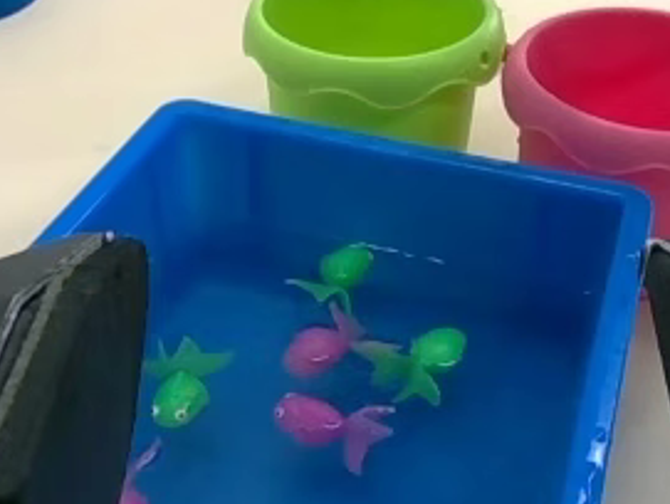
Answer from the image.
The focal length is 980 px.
Q: Estimate, in the real 3D scene, the distance from point (374,426) to point (564,255). Answer in inches. Answer in a sentence.
A: I'd say 3.9 inches.
Q: How far is point (60,302) from point (30,408)? Answer in inches. Tell me briefly.
A: Roughly 0.4 inches in a straight line.
Q: What is the Euclidean distance between point (354,347) and point (406,312)? Answer in inches. Tell me briefly.
A: Looks like 1.2 inches.
Q: Find the distance between point (374,426) and the camera. Answer in inches. Tell me briefly.
A: Depth: 13.4 inches.
Q: What's the range from the camera to point (67,322)? Answer in inches. Tell me briefly.
A: Close to 2.8 inches.
Q: Which is nearer to the camera, would you say: point (30,408) or point (354,347)? Tell me briefly.
A: Going with point (30,408).
